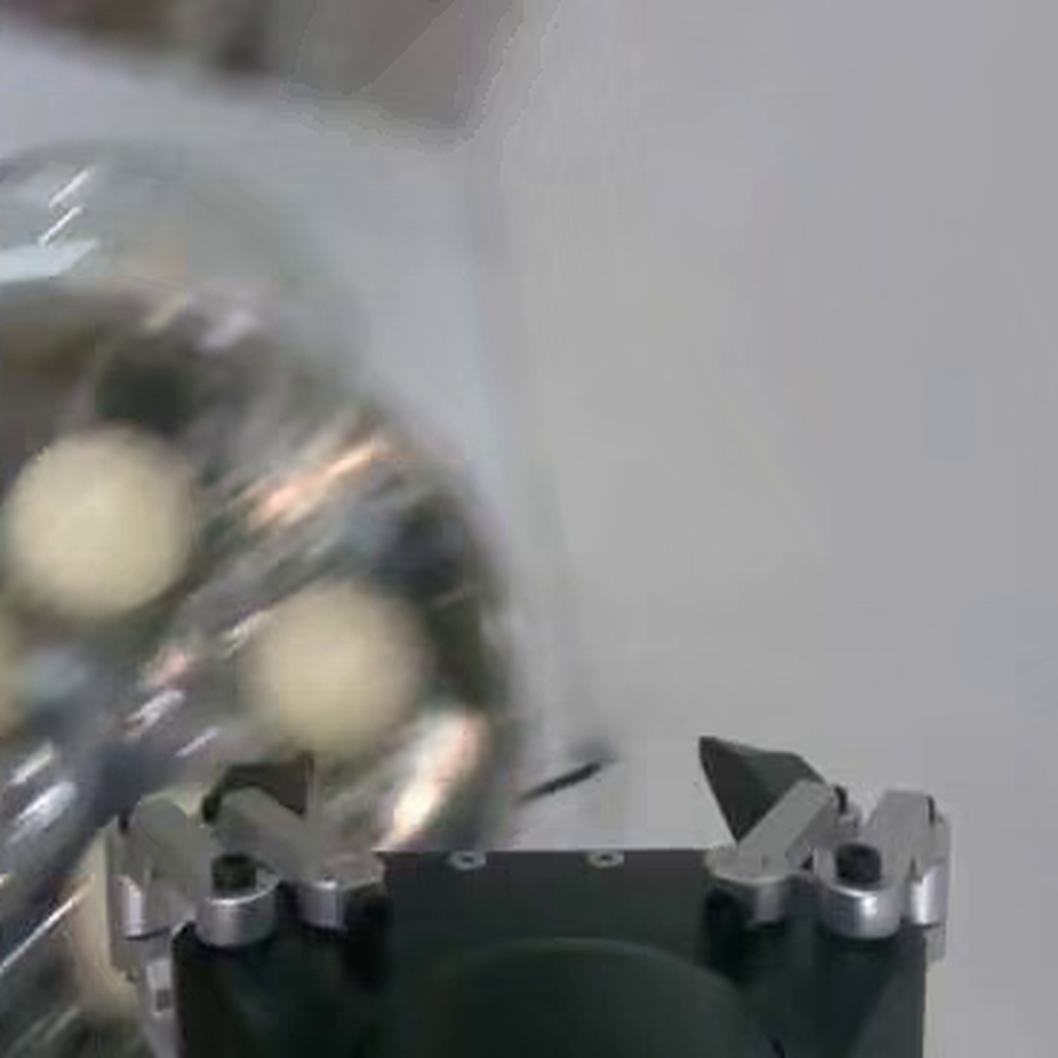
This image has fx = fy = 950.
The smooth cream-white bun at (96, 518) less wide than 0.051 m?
no
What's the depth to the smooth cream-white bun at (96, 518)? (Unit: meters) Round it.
0.38
